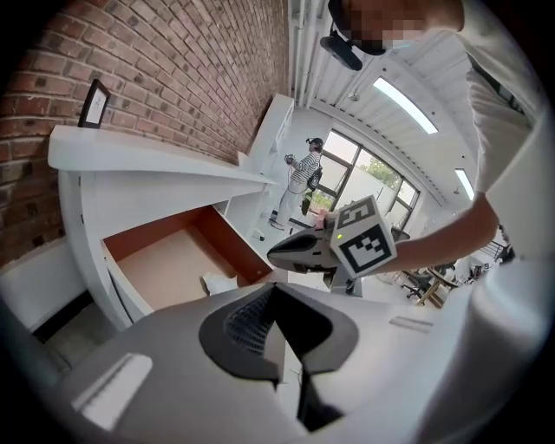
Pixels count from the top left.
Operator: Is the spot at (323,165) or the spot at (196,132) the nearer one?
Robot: spot at (196,132)
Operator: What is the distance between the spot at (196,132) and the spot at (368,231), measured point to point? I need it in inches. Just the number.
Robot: 40.7
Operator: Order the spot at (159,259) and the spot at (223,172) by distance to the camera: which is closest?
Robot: spot at (223,172)
